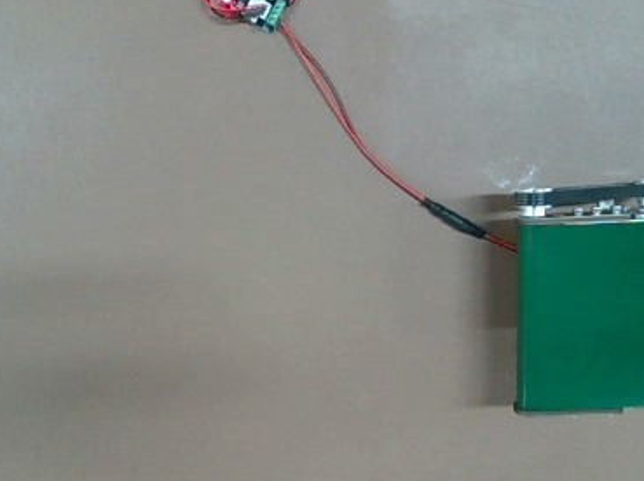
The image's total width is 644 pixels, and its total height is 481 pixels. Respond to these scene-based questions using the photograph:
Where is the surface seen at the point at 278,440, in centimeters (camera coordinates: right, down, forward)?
(-4.0, 18.4, 61.3)

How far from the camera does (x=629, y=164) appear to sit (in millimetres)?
587

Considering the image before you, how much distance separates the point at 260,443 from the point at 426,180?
11.00 inches

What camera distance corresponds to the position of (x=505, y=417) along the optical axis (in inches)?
24.24

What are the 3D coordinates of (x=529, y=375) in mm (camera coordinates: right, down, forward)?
(162, 107, 539)

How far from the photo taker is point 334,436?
61.4 centimetres

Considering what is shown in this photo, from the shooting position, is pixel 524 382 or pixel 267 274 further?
pixel 267 274

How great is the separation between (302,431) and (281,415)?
2.4cm

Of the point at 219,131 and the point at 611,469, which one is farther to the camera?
the point at 611,469

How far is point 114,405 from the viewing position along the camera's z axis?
604 mm

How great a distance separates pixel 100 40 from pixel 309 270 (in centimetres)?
26.2

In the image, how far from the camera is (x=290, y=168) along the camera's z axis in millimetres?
578

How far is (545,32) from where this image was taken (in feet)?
1.866

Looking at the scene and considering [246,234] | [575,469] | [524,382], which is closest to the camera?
[524,382]

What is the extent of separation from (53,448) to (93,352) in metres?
0.104

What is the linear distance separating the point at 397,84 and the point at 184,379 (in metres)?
0.317

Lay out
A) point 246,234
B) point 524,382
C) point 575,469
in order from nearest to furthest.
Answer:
point 524,382 → point 246,234 → point 575,469

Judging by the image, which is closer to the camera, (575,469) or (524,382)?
(524,382)

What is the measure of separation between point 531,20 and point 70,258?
0.437 meters

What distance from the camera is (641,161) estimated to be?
587 mm

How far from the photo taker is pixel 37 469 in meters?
0.611

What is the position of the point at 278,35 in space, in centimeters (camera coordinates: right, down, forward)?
(-3.7, -16.9, 56.2)

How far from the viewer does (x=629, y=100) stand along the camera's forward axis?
22.78 inches
